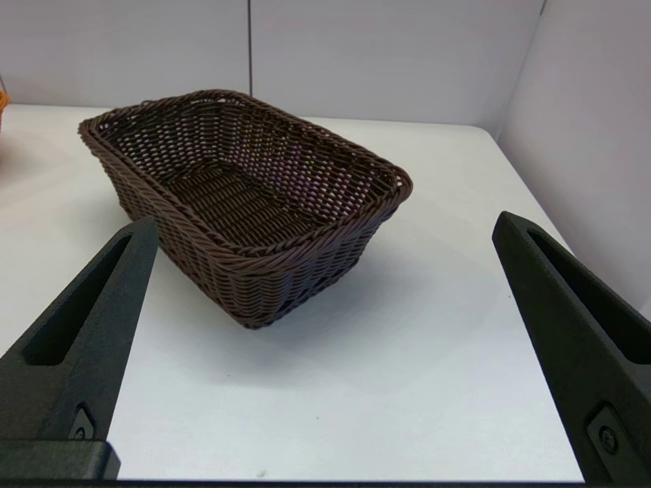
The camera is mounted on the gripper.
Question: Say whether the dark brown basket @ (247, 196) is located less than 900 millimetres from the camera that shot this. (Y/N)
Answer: Y.

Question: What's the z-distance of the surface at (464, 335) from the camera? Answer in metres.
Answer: About 0.393 metres.

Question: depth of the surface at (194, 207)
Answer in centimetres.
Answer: About 49.8 centimetres.

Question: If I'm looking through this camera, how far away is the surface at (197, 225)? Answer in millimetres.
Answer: About 328 millimetres.

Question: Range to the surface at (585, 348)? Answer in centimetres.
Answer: About 8.9 centimetres.

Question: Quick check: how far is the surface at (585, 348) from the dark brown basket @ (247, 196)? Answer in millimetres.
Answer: About 463 millimetres.

